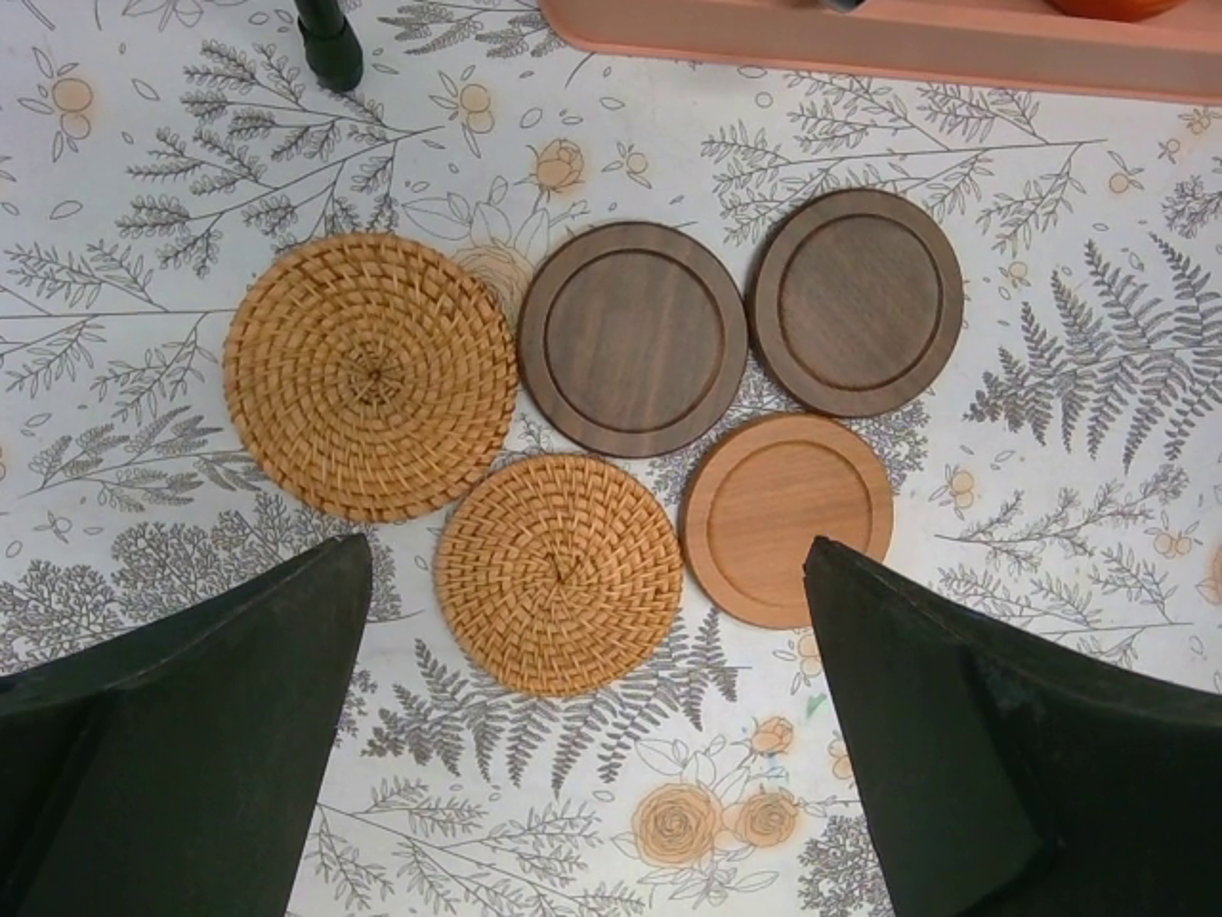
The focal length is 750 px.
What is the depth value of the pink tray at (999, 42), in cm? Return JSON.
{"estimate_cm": 26.6}
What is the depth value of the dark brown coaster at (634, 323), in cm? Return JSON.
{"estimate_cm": 28.7}
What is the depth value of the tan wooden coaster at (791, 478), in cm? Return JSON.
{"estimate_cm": 30.3}
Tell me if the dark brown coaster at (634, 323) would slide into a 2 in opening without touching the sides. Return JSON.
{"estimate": false}
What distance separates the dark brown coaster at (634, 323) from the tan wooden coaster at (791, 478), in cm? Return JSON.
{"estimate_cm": 8.9}
